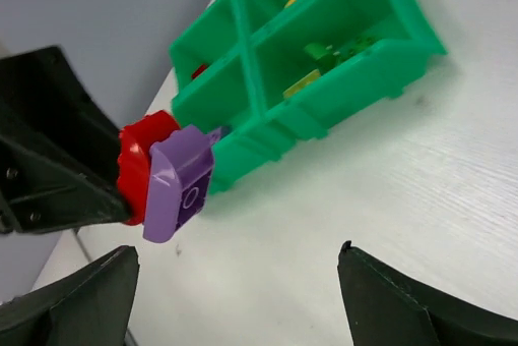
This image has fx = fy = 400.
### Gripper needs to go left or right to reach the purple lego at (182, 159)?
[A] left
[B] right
[A]

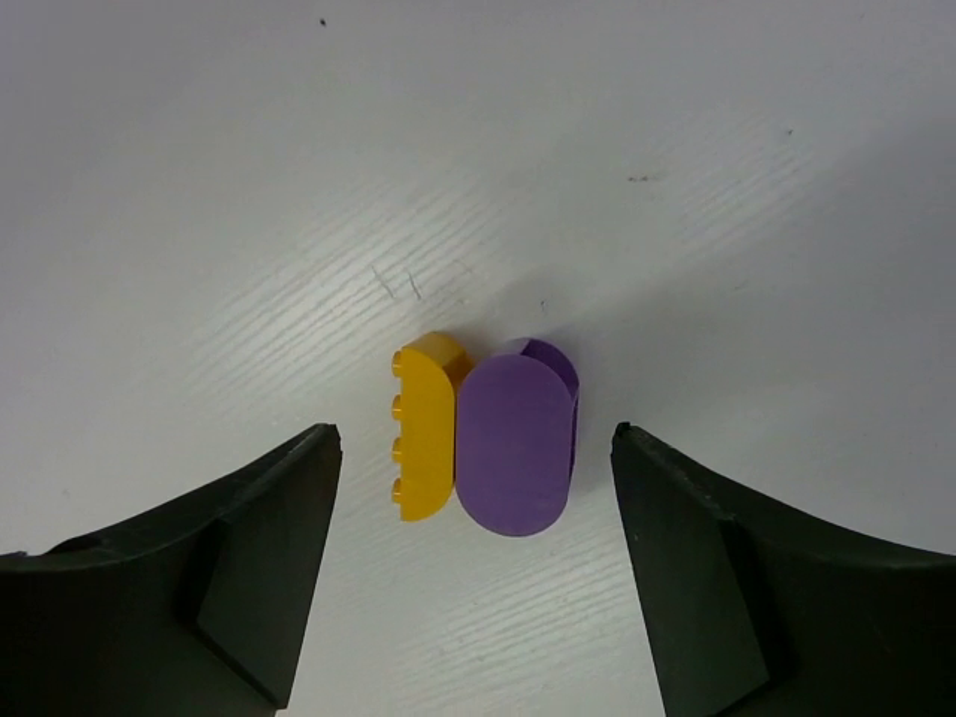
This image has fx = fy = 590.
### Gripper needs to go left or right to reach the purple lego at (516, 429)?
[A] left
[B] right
[B]

